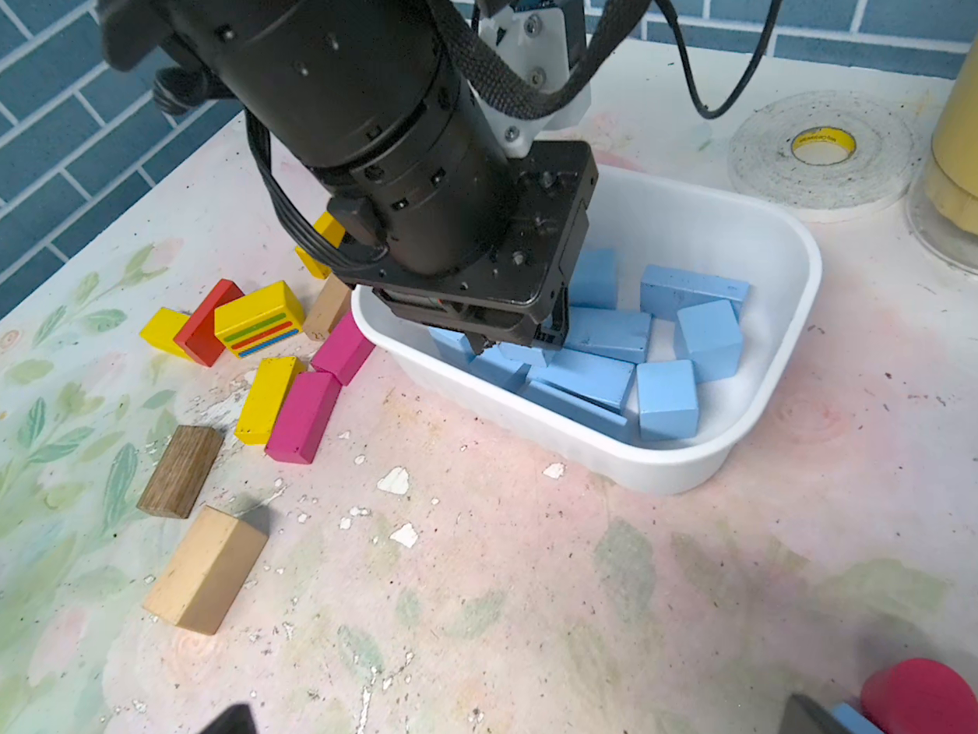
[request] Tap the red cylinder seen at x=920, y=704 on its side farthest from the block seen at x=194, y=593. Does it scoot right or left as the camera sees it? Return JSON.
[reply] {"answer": "left"}
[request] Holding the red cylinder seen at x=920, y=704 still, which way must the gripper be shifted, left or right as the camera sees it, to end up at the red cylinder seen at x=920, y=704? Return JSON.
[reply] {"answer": "right"}
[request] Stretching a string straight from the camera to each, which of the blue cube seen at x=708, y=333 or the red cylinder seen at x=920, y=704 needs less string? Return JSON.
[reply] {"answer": "the red cylinder"}
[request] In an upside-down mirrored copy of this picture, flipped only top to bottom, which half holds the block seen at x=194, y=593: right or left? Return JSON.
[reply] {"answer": "left"}
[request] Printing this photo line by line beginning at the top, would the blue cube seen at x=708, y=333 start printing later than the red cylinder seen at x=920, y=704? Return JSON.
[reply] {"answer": "no"}
